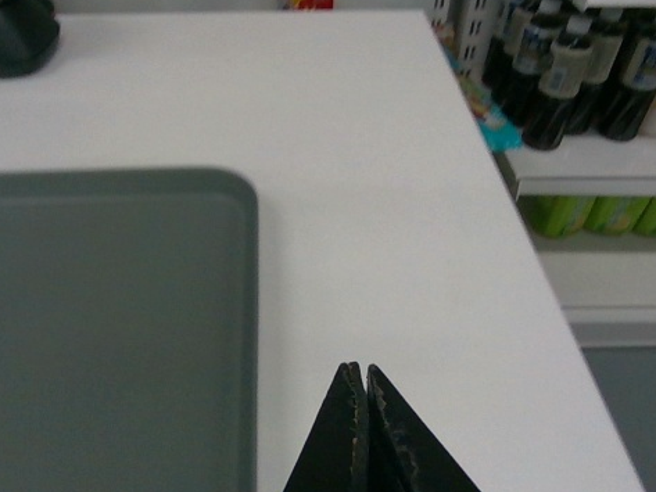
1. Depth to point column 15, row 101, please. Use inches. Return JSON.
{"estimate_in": 16.8}
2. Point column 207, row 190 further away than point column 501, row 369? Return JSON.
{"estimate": true}
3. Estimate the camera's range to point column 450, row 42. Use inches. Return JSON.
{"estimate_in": 41.4}
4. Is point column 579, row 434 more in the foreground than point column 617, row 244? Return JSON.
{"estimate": true}
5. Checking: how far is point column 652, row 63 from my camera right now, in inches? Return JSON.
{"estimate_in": 35.4}
